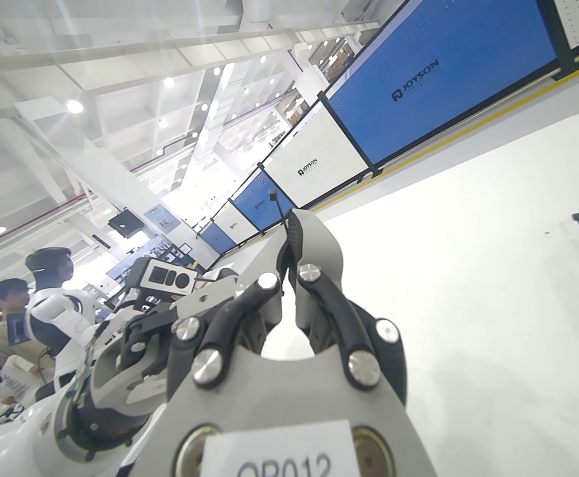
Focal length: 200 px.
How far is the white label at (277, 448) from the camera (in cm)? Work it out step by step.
True size ~ 3.3 cm
Edge pixels: (204, 448), (353, 448)
Apparent size = 353 - 204 = 149 px
Depth = focal length * true size / apparent size = 200 * 3.3 / 149 = 4.4 cm
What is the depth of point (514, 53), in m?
1.40
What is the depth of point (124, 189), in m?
3.23
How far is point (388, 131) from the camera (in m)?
2.10
